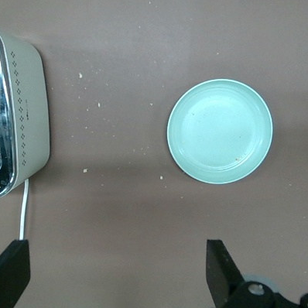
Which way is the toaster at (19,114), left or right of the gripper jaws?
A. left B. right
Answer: A
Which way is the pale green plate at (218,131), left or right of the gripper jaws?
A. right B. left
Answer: A
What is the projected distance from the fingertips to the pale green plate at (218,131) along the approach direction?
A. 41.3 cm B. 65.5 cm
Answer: A
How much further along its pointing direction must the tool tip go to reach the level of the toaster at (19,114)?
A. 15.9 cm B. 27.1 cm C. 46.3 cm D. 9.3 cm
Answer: B
